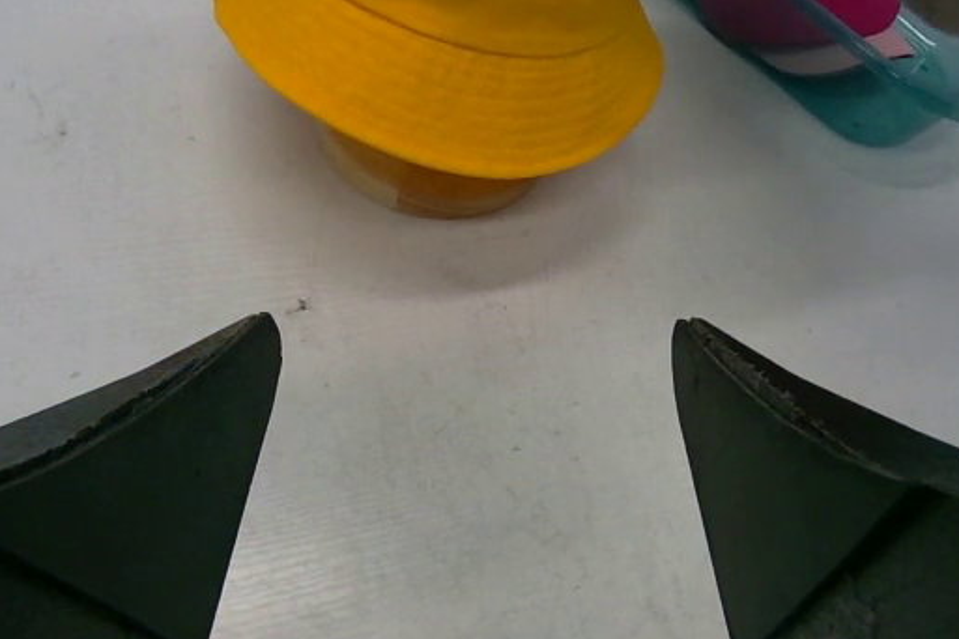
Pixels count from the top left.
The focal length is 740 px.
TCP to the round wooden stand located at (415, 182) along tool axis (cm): 20.5
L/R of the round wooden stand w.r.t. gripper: left
